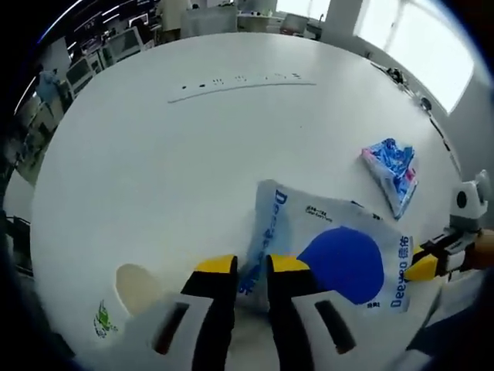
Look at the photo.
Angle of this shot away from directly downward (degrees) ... 27°
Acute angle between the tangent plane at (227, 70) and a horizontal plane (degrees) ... 0°
